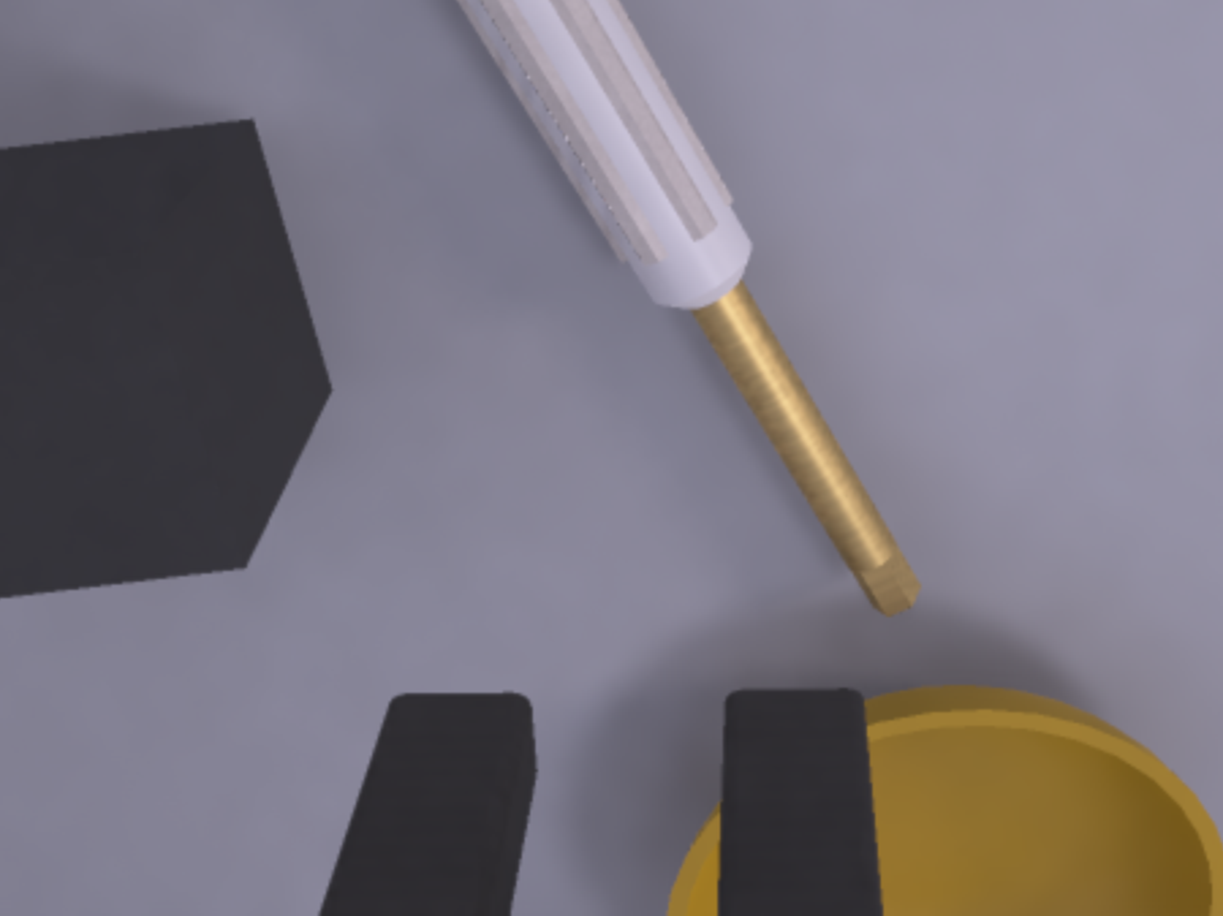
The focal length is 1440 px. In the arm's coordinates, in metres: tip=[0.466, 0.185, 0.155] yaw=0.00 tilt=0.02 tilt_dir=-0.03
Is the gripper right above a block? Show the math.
Block: pixel (126, 360)
Where the gripper would land: (670, 254)
Gap right in the image ~ -0.059 m
Gap up in the image ~ 0.000 m
Image right, in the arm's axes = (cos(yaw), sin(yaw)) = (cos(0.00), sin(0.00)) = (1.000, 0.000)
Image up, in the arm's axes = (-sin(yaw), cos(yaw)) = (0.000, 1.000)
Move = gap right * image right + gap up * image up = -0.059 * (1.000, 0.000) + 0.000 * (0.000, 1.000) = (-0.059, 0.000) m
Target = tip + move = (0.466, 0.185) + (-0.059, 0.000) = (0.407, 0.185) m
Distance to move = sqrt((-0.059)**2 + 0.000**2) = 0.059 m
Lined up (within 0.02 m)? 0.059 >= 0.02, so no
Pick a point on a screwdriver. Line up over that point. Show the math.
Screwdriver: pixel (629, 150)
Where the gripper would land: (670, 254)
Gap right in the image ~ -0.005 m
Gap up in the image ~ 0.014 m
Image right, in the arm's axes = (cos(yaw), sin(yaw)) = (cos(0.00), sin(0.00)) = (1.000, 0.000)
Image up, in the arm's axes = (-sin(yaw), cos(yaw)) = (0.000, 1.000)
Move = gap right * image right + gap up * image up = -0.005 * (1.000, 0.000) + 0.014 * (0.000, 1.000) = (-0.005, 0.014) m
Target = tip + move = (0.466, 0.185) + (-0.005, 0.014) = (0.461, 0.199) m
Distance to move = sqrt((-0.005)**2 + 0.014**2) = 0.015 m
Lined up before the move (within 0.02 m)? 0.015 < 0.02, so yes
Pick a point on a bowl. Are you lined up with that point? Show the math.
Bowl: pixel (1015, 816)
Where the gripper would land: (670, 254)
Gap right in the image ~ 0.056 m
Gap up in the image ~ -0.114 m
Image right, in the arm's axes = (cos(yaw), sin(yaw)) = (cos(0.00), sin(0.00)) = (1.000, 0.000)
Image up, in the arm's axes = (-sin(yaw), cos(yaw)) = (0.000, 1.000)
Move = gap right * image right + gap up * image up = 0.056 * (1.000, 0.000) + (-0.114) * (0.000, 1.000) = (0.056, -0.114) m
Target = tip + move = (0.466, 0.185) + (0.056, -0.114) = (0.522, 0.071) m
Distance to move = sqrt(0.056**2 + (-0.114)**2) = 0.127 m
Lined up (within 0.02 m)? 0.127 >= 0.02, so no
